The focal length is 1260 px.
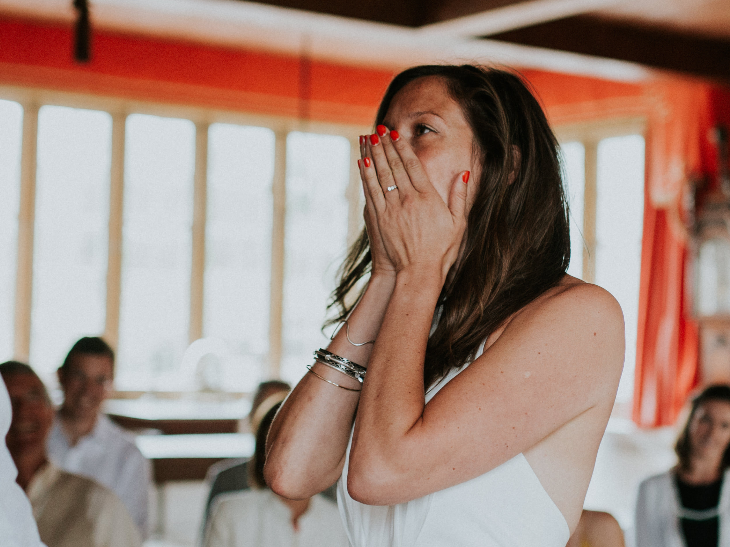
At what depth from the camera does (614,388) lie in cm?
159

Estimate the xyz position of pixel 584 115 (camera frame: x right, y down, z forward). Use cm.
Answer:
(180, -130, 1024)

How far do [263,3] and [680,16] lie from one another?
2.69 m

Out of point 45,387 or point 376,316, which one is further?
point 45,387

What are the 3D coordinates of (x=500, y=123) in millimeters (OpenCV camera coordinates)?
(175, -193, 1614)

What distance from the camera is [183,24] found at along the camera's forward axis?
9.83 metres

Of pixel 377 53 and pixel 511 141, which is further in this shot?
pixel 377 53

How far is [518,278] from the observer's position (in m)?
1.60

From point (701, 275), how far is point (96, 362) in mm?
5269

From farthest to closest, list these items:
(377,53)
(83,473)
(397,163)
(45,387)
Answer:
(377,53), (83,473), (45,387), (397,163)

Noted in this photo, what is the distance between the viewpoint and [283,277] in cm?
1105

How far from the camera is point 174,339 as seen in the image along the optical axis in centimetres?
1069

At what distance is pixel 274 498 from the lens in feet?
10.6

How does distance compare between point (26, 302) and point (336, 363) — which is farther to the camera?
point (26, 302)

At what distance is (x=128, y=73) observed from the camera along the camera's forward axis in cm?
1019

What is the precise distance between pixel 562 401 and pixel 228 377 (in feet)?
30.2

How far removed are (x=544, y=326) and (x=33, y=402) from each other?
2.32 m

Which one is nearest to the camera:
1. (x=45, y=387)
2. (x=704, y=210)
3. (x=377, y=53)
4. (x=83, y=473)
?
(x=45, y=387)

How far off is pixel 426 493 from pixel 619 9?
654 centimetres

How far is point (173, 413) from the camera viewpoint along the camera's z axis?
9.55 meters

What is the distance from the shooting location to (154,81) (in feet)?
33.7

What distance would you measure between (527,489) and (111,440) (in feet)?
11.7

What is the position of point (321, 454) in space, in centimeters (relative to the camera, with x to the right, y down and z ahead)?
(-6, 23, 161)
